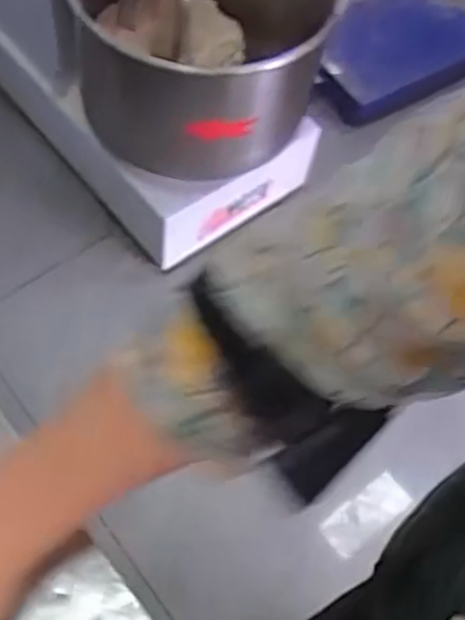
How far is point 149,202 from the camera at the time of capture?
1360mm

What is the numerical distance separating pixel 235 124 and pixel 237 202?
327mm

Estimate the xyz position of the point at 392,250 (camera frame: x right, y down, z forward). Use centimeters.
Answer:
(5.7, -2.1, 27.1)

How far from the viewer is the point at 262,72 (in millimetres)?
1074

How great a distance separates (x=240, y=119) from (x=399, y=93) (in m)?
0.749

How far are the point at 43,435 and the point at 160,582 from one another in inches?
33.09

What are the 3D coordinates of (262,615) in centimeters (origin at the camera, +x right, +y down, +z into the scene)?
(4.3, 47.1, 112.8)

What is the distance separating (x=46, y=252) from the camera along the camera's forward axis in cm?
157.6

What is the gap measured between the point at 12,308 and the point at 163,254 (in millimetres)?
325

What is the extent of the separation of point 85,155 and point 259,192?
0.357m

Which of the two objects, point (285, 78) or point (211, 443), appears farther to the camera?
point (285, 78)

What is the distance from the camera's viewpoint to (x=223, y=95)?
3.612 ft

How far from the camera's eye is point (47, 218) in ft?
5.209

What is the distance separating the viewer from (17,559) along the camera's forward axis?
0.349 metres

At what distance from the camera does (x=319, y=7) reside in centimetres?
140.0

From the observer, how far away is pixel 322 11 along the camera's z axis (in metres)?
1.410

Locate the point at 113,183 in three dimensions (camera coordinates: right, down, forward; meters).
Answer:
(-0.236, -0.248, 1.427)

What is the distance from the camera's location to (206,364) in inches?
12.86

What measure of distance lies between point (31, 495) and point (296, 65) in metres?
0.880
